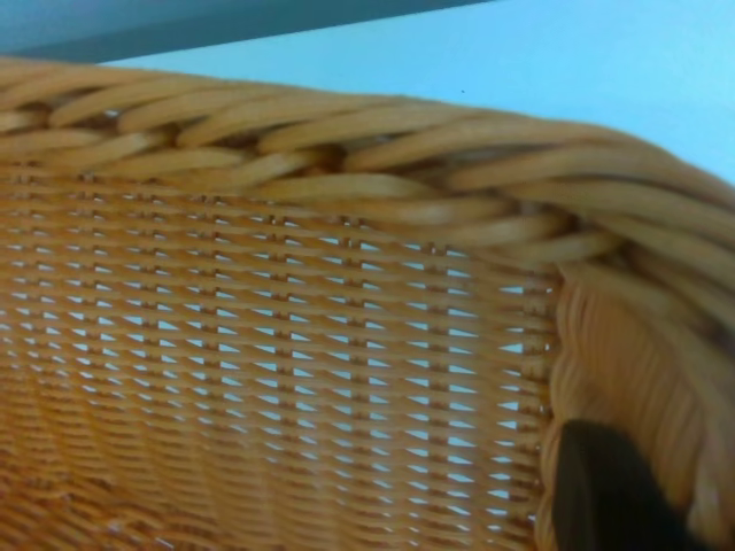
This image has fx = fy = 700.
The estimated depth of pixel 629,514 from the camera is 0.088 meters.
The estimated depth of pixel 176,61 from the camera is 0.490 meters.
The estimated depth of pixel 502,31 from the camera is 0.405 meters.
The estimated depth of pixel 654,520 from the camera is 0.087 meters.
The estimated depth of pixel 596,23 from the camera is 0.387 meters.
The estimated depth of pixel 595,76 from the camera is 0.381 meters.
